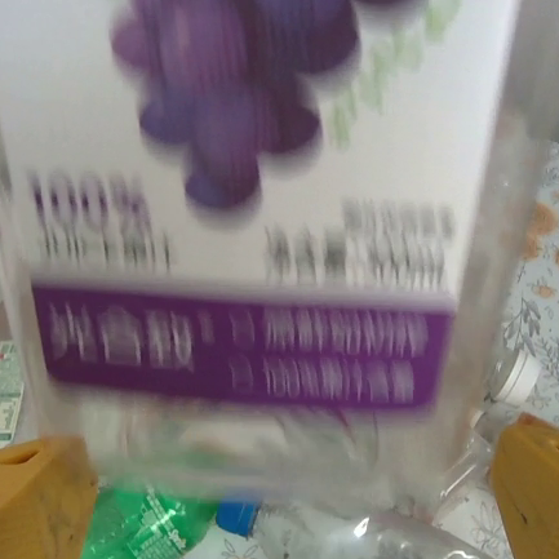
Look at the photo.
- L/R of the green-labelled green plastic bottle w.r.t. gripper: left
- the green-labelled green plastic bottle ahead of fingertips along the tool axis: 125 millimeters
